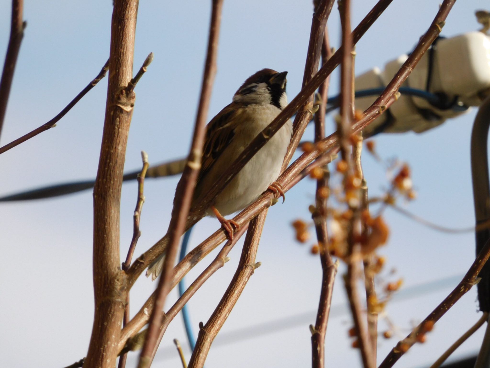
what length is the sparrow located at (235, 140)
Use cm. -> 13.0 centimeters
